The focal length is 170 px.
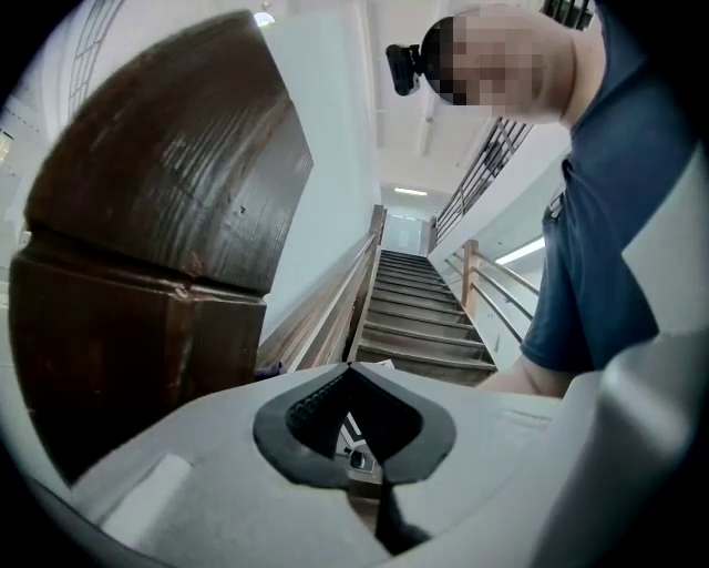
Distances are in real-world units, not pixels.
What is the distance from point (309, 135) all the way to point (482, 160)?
3144 mm

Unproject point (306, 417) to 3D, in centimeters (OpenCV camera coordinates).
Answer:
(-2.4, 6.7, 6.7)

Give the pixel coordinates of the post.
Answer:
[144,222]

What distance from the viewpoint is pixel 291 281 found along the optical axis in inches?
17.69

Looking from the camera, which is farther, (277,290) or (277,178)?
(277,290)

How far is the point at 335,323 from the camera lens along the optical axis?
759mm

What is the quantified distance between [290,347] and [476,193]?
3139mm

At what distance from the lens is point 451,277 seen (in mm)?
2683

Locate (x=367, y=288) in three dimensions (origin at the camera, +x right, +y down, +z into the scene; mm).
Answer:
(145, 82, 1991)

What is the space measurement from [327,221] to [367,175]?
0.95m

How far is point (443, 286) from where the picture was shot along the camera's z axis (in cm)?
259.0

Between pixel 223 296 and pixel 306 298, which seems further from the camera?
pixel 306 298

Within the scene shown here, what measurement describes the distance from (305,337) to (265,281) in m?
0.33

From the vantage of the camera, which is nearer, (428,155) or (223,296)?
(223,296)

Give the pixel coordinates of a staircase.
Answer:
(414, 316)

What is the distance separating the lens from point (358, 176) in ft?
3.34

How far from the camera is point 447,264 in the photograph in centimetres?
288.4

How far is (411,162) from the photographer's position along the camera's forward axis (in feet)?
13.38

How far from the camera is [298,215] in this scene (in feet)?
1.35
